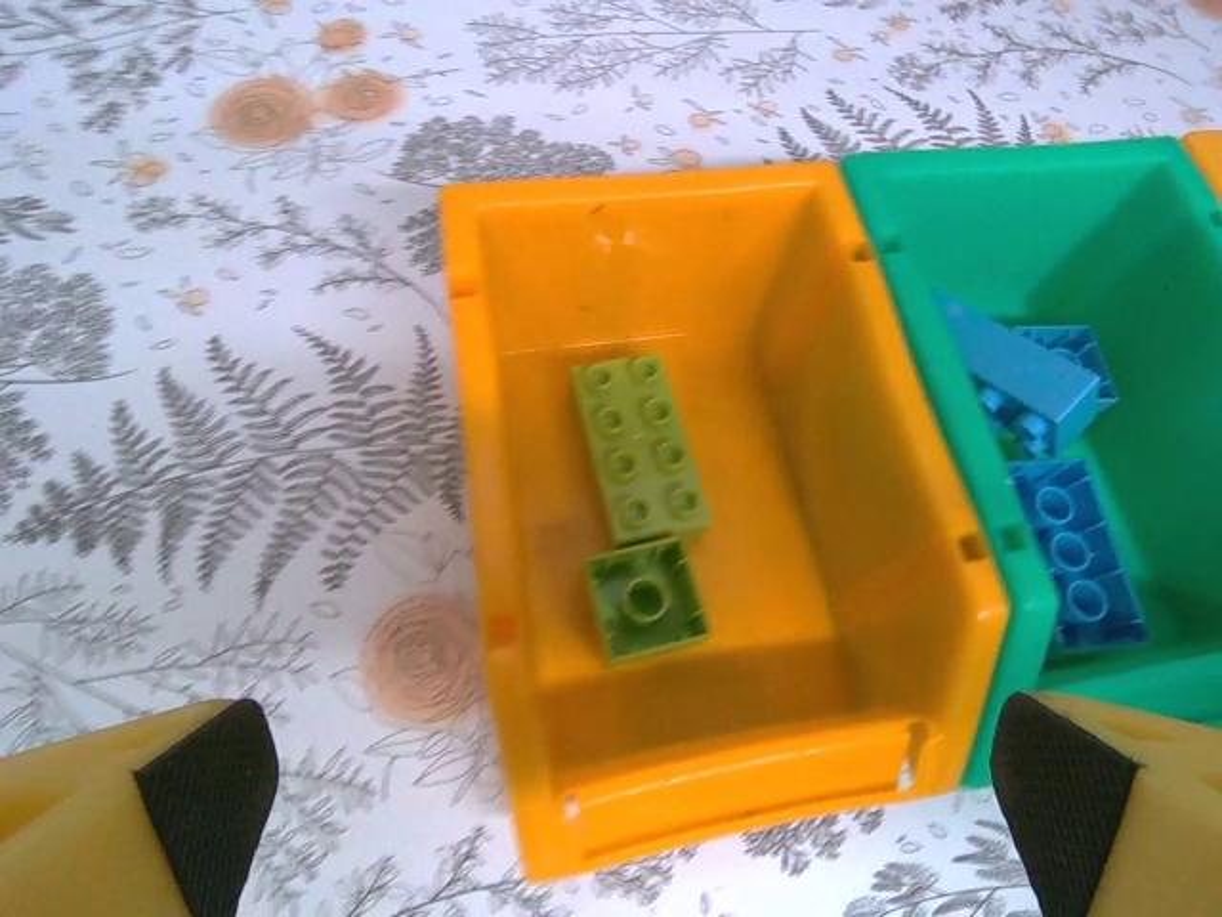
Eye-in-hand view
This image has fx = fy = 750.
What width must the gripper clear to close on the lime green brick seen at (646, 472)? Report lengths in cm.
Approx. 3 cm
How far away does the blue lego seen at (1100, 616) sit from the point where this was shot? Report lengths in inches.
Approx. 9 in
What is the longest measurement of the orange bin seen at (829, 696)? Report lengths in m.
Approx. 0.18 m
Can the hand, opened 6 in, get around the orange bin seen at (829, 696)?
Yes
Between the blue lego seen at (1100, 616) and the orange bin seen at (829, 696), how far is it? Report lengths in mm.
Approx. 88 mm
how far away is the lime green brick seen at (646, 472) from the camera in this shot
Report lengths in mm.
Approx. 239 mm
